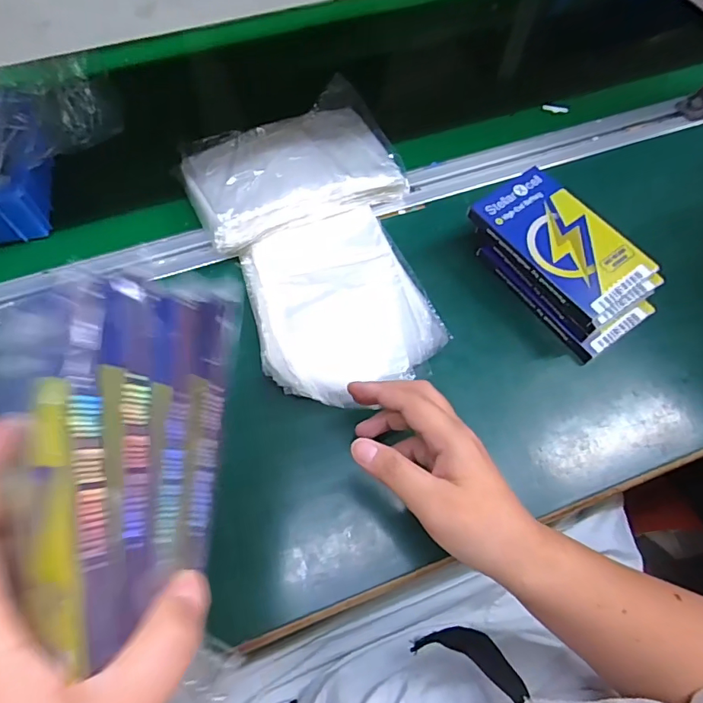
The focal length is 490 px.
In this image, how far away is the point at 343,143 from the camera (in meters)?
0.47

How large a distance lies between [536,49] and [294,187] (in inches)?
23.87

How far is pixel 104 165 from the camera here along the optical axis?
0.79m

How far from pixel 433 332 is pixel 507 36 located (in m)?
0.68

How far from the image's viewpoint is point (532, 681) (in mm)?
355

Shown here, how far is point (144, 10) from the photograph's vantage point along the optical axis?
0.955ft

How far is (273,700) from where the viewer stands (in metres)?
0.38

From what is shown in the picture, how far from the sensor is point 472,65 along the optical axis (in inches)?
35.14

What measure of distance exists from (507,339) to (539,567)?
0.638ft

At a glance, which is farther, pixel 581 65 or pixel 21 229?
pixel 581 65

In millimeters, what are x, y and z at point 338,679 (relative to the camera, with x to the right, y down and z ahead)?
(-9, 241, 363)

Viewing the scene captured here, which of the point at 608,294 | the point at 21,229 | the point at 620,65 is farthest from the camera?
the point at 620,65

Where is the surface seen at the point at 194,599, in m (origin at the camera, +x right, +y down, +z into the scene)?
(-0.060, 0.094, 0.187)

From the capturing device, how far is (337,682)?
1.178 ft

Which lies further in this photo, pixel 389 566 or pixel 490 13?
pixel 490 13

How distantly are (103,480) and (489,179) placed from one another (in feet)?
1.47

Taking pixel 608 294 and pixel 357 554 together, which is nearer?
pixel 357 554

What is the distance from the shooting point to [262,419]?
42.1 cm

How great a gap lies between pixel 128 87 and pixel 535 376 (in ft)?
2.40

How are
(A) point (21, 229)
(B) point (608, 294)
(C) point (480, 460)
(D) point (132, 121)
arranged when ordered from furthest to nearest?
(D) point (132, 121) > (A) point (21, 229) > (B) point (608, 294) > (C) point (480, 460)

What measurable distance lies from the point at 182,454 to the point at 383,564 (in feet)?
0.66

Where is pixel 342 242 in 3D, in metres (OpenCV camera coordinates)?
(-0.008, -0.098, 0.442)

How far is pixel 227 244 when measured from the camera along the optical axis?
0.41 m
